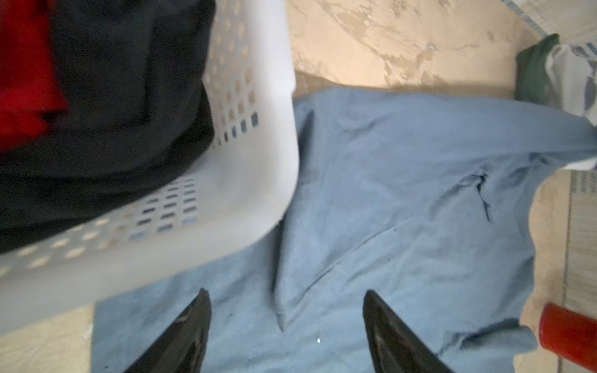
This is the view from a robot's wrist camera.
Operator: Give the distance from the end effector fingertips to the white basket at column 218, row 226. Report lengths in centimetres. Just the number.
Robot: 4.4
